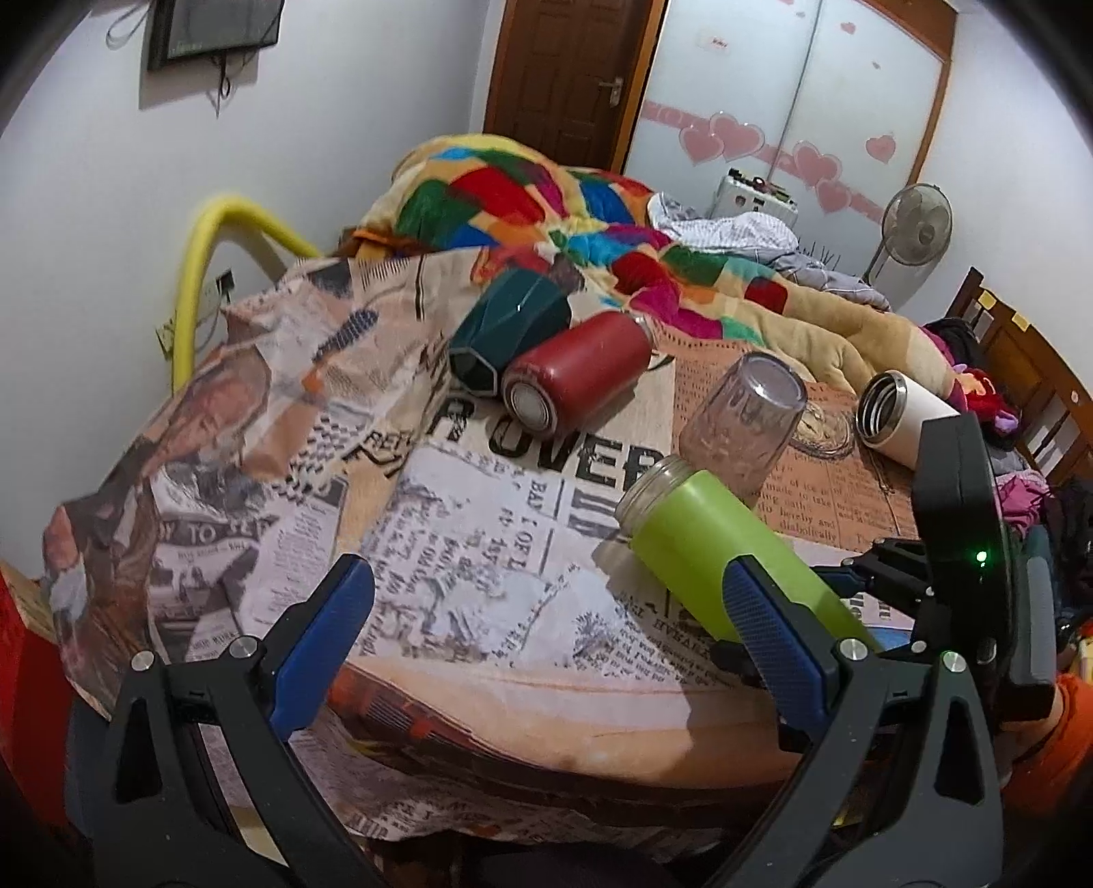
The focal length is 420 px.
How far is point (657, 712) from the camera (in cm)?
17.6
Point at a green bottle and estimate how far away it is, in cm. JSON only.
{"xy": [684, 525], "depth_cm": 19.2}
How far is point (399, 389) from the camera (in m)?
0.46
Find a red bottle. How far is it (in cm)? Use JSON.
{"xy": [559, 383], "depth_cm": 24.7}
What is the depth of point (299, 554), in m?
0.24
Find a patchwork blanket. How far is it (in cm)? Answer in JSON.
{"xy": [491, 192], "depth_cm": 61.2}
